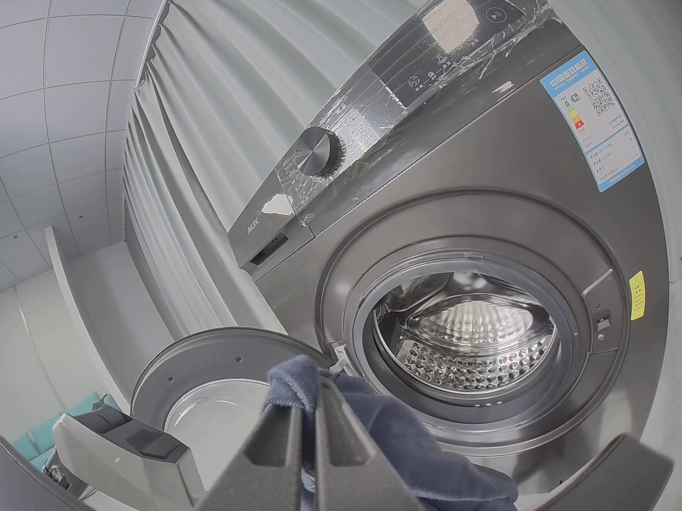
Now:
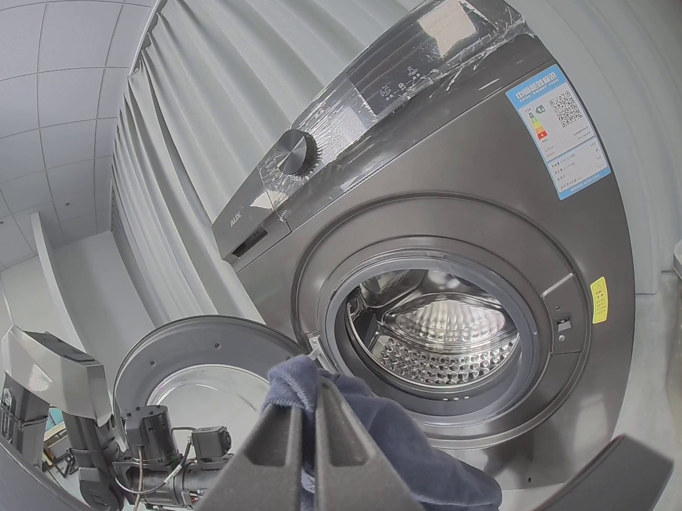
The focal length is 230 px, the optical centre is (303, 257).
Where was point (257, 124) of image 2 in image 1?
[268, 129]
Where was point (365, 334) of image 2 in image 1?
[390, 340]
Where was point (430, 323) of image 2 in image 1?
[455, 325]
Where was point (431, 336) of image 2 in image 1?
[456, 338]
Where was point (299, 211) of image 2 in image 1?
[322, 214]
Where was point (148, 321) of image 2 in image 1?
[164, 330]
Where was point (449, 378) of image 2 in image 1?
[478, 382]
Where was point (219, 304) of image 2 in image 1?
[238, 316]
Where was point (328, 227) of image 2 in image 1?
[355, 230]
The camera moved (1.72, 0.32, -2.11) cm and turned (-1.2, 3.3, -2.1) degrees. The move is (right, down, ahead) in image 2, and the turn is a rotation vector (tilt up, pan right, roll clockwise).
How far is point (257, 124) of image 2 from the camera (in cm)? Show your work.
Same point in image 1: (268, 129)
Lens distortion: too large to triangulate
Estimated depth ≈ 94.1 cm
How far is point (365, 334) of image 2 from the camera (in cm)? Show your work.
Same point in image 1: (390, 340)
Lens distortion: too large to triangulate
Estimated depth ≈ 56.8 cm
